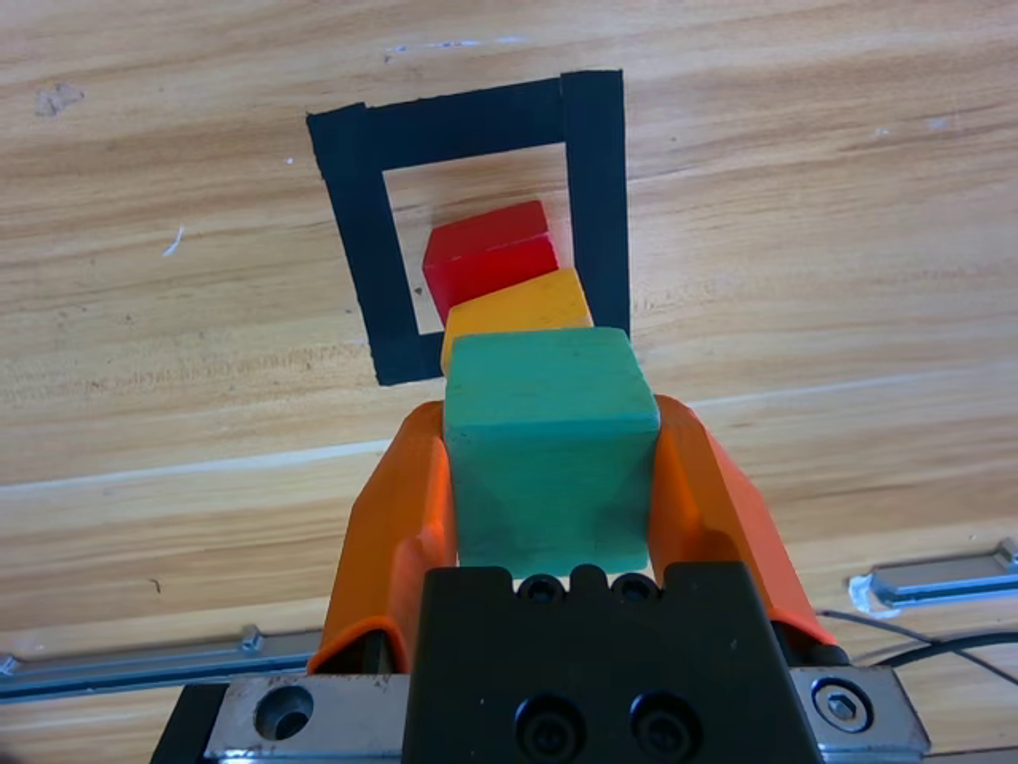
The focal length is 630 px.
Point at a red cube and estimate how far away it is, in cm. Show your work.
Location: (479, 255)
Opposite edges: (426, 280), (550, 234)
Size in pixels = √((550 − 426)² + (280 − 234)²) = 132 px
Actual size ≈ 3.9 cm
Distance from the camera = focal length × actual size / size in pixels = 630 × 3.9 / 132 = 18.6 cm
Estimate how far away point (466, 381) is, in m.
0.132
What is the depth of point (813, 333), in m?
0.247
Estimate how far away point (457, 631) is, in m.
0.072
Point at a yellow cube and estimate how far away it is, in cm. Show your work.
Location: (549, 301)
Opposite edges: (444, 338), (584, 294)
Size in pixels = √((584 − 444)² + (338 − 294)²) = 147 px
Actual size ≈ 4.0 cm
Distance from the camera = focal length × actual size / size in pixels = 630 × 4.0 / 147 = 17.1 cm
